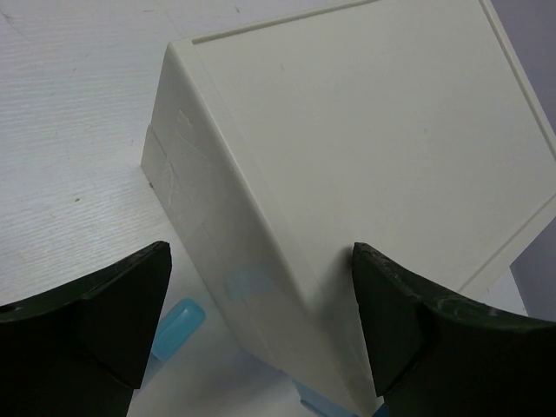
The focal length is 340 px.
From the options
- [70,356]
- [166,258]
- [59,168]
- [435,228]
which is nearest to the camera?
[70,356]

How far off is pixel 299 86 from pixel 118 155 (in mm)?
176

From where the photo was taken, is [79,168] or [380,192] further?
[79,168]

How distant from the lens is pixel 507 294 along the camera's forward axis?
427 mm

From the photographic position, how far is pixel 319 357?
0.150 m

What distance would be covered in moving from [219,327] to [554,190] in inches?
10.20

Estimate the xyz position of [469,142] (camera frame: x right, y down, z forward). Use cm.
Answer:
(11.4, -4.0, 19.5)

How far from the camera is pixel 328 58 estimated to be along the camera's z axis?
162 millimetres

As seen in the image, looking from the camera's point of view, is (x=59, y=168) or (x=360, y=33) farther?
(x=59, y=168)

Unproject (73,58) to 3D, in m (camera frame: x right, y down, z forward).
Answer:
(-0.156, -0.121, 0.266)

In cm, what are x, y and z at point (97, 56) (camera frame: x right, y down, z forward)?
(-14.1, -12.5, 27.3)

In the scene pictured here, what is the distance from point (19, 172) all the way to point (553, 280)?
2.016 feet

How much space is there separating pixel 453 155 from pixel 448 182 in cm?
1.7

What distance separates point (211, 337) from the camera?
0.893ft

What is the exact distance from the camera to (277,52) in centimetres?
15.0

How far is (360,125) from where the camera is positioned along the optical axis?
163 mm

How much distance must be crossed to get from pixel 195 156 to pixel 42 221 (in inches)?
5.98

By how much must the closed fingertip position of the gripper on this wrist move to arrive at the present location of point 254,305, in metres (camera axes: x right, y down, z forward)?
(-0.004, 0.036, 0.045)

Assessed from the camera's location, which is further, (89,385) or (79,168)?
(79,168)

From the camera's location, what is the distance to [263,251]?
14.6cm

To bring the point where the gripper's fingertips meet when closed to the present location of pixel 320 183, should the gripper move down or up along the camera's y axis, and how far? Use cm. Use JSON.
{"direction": "up", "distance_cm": 2.9}

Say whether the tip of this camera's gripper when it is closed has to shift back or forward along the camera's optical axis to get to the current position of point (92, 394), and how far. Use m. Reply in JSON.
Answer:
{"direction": "back", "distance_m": 0.062}

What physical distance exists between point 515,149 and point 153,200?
0.257 metres

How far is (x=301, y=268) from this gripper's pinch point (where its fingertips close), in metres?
0.022

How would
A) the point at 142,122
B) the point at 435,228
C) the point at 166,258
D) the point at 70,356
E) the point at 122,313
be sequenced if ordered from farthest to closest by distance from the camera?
the point at 142,122, the point at 435,228, the point at 166,258, the point at 122,313, the point at 70,356

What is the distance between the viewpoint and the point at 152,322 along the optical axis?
5.04 inches

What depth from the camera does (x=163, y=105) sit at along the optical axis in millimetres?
167
